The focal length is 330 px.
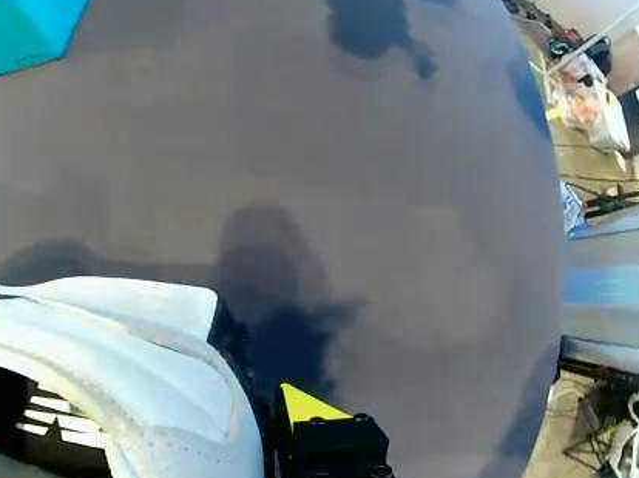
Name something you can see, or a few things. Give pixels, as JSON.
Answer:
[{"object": "shoe", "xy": [68, 363]}]

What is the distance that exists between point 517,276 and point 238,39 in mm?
396

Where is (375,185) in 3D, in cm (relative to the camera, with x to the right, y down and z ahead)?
(5.3, -4.9, 29.8)

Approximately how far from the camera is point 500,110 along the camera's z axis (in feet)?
1.146

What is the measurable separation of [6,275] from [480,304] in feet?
1.612

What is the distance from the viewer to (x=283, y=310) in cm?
26.8

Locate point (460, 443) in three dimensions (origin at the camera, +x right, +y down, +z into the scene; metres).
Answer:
(0.172, 0.219, 0.290)

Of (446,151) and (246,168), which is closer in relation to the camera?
(246,168)

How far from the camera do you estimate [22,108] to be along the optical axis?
0.234 m

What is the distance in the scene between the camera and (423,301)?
0.968 ft

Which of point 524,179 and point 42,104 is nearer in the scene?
point 42,104

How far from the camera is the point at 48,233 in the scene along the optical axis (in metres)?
0.230

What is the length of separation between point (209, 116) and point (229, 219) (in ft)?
0.333

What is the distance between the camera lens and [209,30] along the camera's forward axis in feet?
0.940

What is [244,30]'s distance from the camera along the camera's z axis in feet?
0.965

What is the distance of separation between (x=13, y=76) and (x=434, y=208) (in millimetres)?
521

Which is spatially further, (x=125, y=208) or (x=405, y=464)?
(x=405, y=464)

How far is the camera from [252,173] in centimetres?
27.6
